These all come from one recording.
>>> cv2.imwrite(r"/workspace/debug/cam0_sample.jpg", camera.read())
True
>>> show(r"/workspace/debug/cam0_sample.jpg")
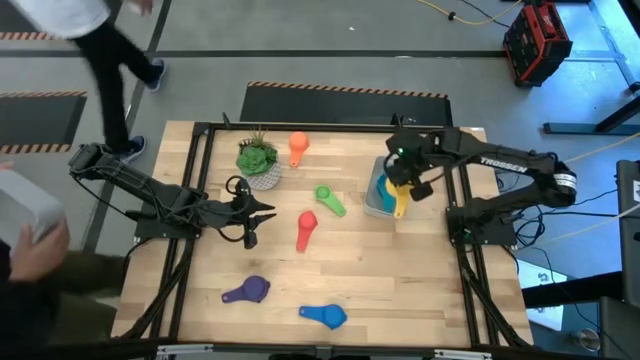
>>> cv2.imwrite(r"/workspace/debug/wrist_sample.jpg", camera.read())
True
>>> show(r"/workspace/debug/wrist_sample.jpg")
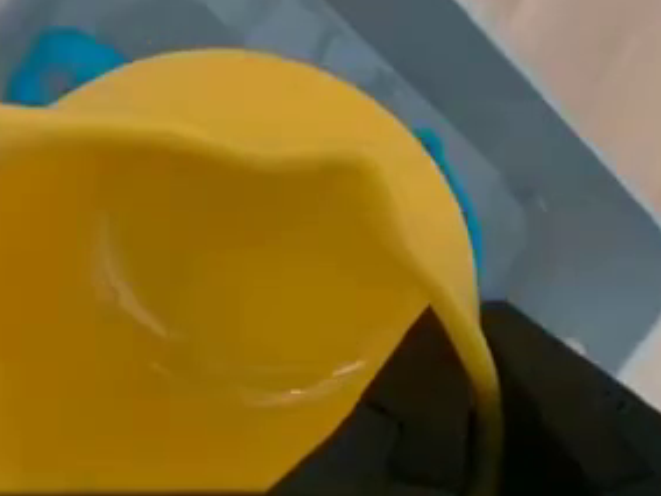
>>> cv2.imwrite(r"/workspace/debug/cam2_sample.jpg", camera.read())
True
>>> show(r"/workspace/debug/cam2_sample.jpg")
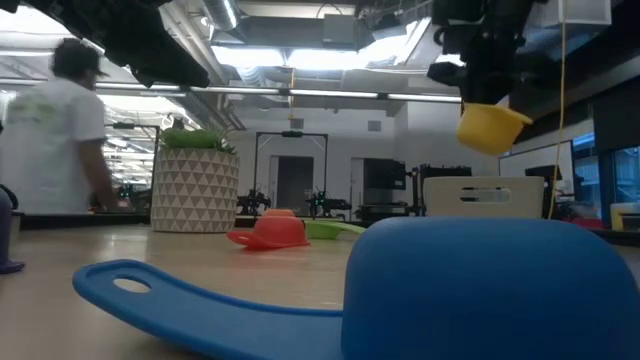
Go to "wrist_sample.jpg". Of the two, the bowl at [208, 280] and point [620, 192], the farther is point [620, 192].
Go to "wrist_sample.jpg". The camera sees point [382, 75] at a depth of 10.2in.
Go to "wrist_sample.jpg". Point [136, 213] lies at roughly 4.8in from the camera.
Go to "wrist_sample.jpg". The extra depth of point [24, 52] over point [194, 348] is 3.9in.
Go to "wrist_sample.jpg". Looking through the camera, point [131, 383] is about 5.0in away.
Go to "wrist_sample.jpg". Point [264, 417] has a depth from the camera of 5.2in.
